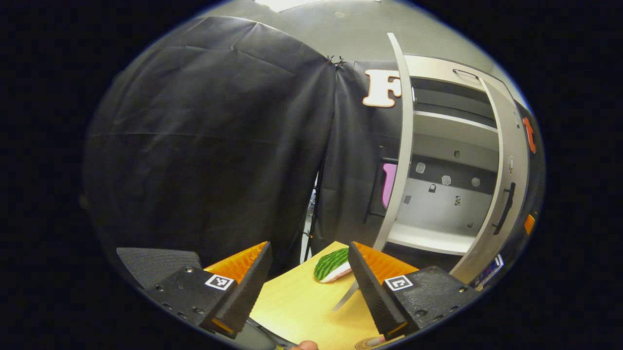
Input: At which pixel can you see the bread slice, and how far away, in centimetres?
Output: Not in this picture
